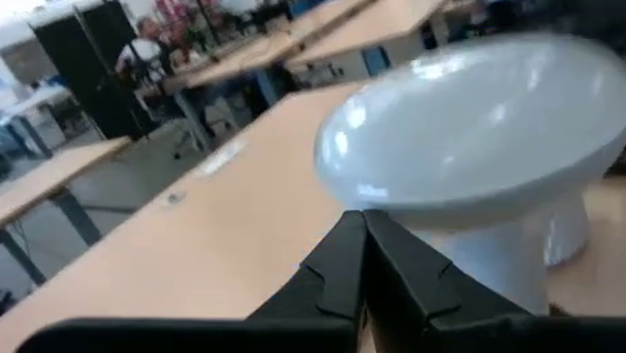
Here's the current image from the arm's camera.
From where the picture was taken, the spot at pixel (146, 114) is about 373 cm away.
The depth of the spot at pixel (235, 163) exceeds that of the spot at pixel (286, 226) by 39 cm.
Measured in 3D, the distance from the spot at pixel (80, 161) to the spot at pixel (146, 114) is 173 cm.
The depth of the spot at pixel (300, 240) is 71 cm.
